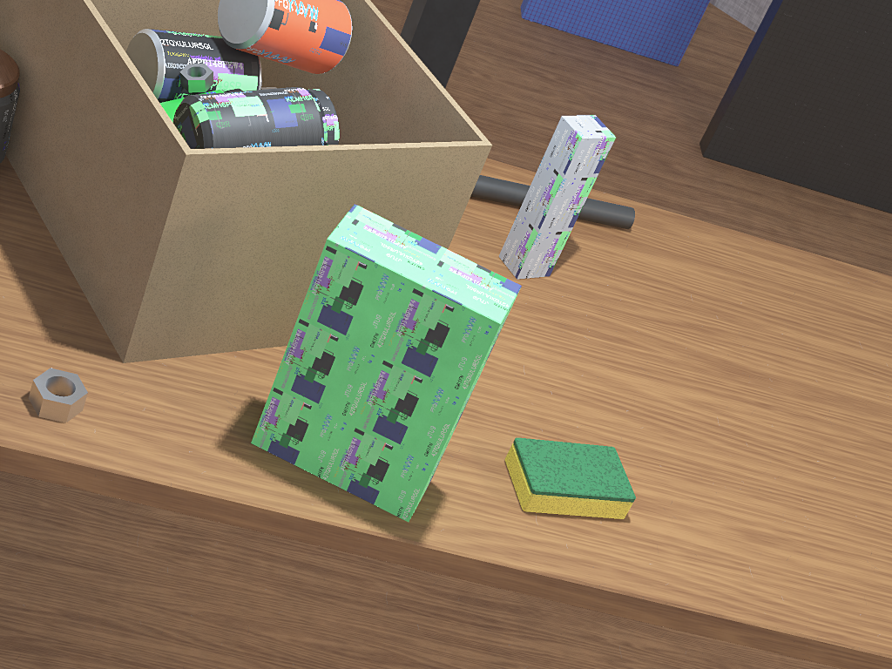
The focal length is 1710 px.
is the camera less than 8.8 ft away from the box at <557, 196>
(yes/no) yes
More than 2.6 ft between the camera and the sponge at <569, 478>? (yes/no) yes
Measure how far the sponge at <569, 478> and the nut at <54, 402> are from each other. 1.5 ft
